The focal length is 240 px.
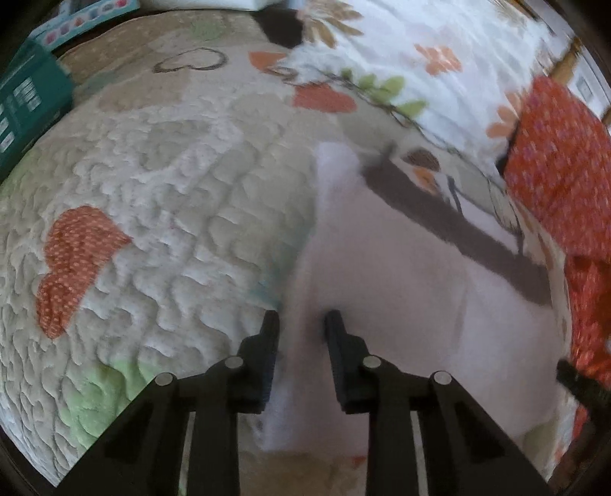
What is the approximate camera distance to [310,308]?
12.4 centimetres

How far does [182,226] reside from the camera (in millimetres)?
131

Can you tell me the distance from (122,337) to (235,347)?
6.3 cm

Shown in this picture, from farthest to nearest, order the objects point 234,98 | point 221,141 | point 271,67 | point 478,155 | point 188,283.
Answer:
1. point 478,155
2. point 271,67
3. point 234,98
4. point 221,141
5. point 188,283

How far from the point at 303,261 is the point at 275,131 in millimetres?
136

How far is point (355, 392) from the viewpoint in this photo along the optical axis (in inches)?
2.64

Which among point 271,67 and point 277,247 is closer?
point 277,247

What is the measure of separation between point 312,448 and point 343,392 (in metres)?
0.062

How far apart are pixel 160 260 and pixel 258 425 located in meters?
0.105

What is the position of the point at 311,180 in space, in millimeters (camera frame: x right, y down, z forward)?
(8, -62, 187)

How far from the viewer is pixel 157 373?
0.091m

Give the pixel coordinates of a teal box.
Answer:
[27, 102]

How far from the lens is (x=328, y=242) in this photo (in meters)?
0.144

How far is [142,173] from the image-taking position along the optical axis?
136 mm

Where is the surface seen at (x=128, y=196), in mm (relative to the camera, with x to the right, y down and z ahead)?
(-120, -41, 126)

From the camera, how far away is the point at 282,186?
0.174 metres

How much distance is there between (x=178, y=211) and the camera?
0.435 feet
